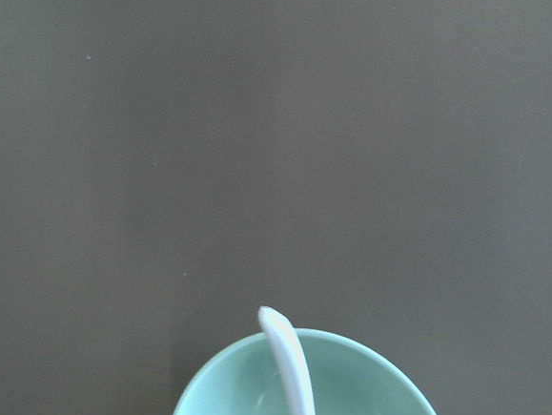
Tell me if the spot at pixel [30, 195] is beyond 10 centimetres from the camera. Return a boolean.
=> True
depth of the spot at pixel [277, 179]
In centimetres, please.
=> 27.5 centimetres
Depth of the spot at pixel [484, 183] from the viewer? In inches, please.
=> 9.8 inches
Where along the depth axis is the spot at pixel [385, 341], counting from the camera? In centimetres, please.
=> 25.1 centimetres
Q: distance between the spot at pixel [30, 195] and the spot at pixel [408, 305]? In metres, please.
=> 0.268 metres
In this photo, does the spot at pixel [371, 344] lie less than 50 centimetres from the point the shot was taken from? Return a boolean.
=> True
